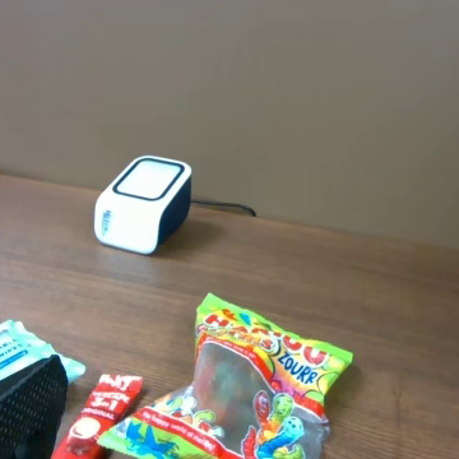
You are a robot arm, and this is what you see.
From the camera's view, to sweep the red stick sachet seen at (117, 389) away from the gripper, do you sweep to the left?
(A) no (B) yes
B

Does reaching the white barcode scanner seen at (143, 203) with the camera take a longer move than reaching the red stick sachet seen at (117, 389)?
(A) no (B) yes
B

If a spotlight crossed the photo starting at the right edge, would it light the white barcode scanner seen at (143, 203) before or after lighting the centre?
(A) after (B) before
A

